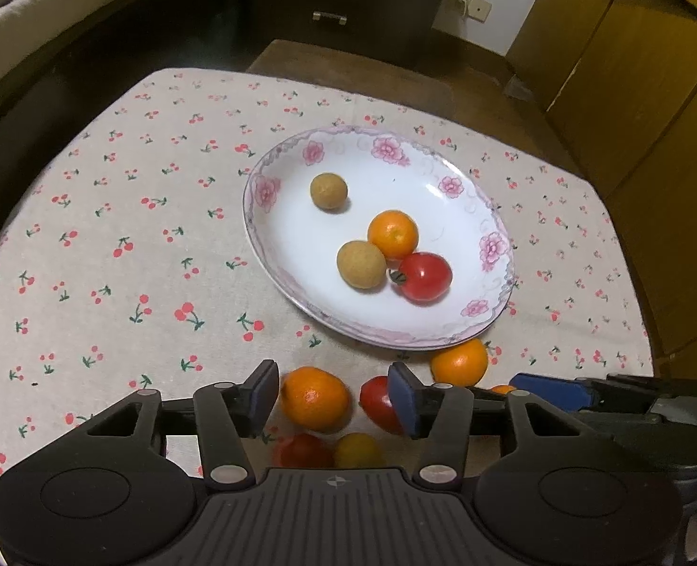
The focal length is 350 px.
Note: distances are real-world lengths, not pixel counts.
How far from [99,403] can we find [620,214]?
971 mm

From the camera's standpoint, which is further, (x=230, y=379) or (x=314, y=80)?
(x=314, y=80)

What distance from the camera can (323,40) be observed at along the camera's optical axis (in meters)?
0.834

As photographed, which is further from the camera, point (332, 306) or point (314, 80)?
point (314, 80)

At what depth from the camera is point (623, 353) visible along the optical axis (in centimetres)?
25.9

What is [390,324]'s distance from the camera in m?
0.207

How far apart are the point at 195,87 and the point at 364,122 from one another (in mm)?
184

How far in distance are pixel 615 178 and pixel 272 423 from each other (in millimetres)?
932

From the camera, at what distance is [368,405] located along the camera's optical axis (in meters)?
0.175

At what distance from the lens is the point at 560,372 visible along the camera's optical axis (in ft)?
0.766

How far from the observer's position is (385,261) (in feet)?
0.703

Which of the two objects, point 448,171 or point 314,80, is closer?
point 448,171

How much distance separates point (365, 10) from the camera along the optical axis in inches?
29.63

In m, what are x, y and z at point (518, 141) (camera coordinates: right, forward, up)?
(0.553, 0.986, 0.457)

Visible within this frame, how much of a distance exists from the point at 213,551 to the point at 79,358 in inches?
6.90

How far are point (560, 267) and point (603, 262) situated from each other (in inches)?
3.36

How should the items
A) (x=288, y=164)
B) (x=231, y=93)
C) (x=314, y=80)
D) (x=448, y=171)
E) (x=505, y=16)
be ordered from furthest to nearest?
(x=505, y=16), (x=314, y=80), (x=231, y=93), (x=448, y=171), (x=288, y=164)

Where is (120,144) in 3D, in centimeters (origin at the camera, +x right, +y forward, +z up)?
(-19.4, 24.1, 12.1)

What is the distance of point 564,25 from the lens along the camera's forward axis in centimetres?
76.8

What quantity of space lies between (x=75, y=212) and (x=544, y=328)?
1.206 ft

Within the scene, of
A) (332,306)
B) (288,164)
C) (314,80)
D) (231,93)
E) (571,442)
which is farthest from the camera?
(314,80)

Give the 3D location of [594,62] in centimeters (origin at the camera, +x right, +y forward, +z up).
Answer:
(71.9, 68.2, 63.4)

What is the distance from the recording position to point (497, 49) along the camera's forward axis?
1141mm
